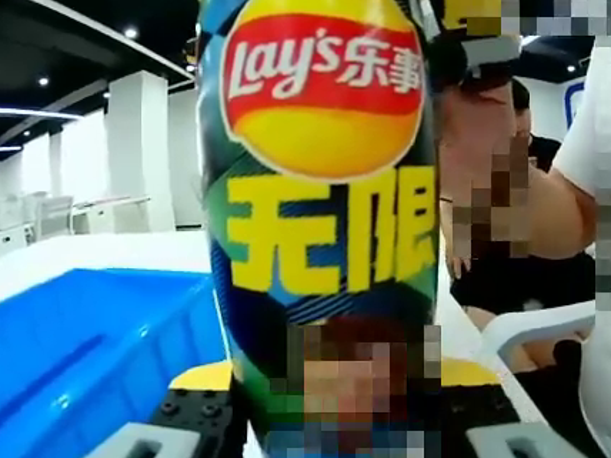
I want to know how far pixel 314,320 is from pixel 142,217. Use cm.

402.6 centimetres

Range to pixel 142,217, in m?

3.480 metres

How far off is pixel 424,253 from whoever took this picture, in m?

0.062 metres

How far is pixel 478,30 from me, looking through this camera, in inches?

3.2 inches

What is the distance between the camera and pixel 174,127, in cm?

455.3 centimetres

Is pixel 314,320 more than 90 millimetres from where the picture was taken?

no

